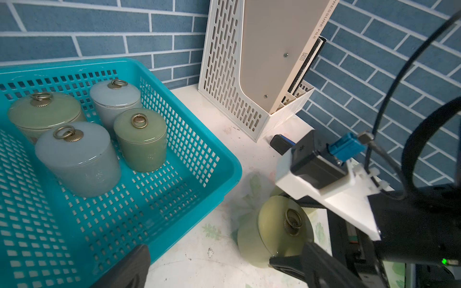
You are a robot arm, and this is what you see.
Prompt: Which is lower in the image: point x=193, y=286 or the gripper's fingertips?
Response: Point x=193, y=286.

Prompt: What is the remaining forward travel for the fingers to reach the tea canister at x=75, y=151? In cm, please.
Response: Approx. 12.7 centimetres.

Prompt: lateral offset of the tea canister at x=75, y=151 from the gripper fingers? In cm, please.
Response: 19.5 centimetres left.

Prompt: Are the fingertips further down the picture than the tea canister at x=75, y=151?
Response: Yes.

